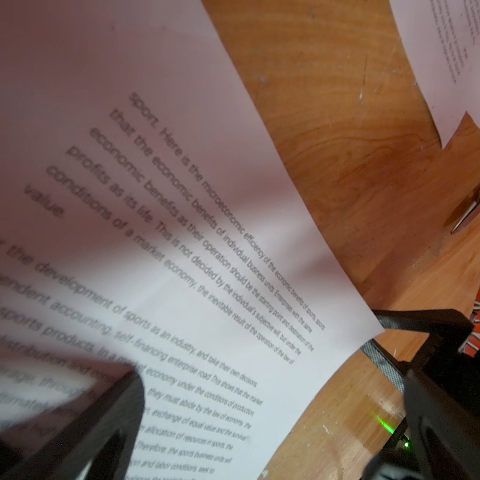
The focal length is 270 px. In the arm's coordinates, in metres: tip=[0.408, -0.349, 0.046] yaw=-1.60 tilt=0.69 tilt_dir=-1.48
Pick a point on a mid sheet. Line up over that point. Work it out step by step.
Mid sheet: at (103, 235)
Where the gripper would land: (224, 339)
Offset right in the picture ≈ -0.035 m
Offset up in the picture ≈ 0.054 m
Picture right, in the arm's axes = (cos(yaw), sin(yaw)) = (cos(-1.60), sin(-1.60)) = (-0.029, -1.000)
Picture up, in the arm's axes = (-sin(yaw), cos(yaw)) = (1.000, -0.029)
Move = offset right × picture right + offset up × picture up = -0.035 × (-0.029, -1.000) + 0.054 × (1.000, -0.029) = (0.055, 0.033) m
Target = tip + move = (0.408, -0.349) + (0.055, 0.033) = (0.463, -0.316) m
Distance to move = √(0.055² + 0.033²) = 0.064 m
Lined up already (within 0.02 m)? 0.064 ≥ 0.02, so no
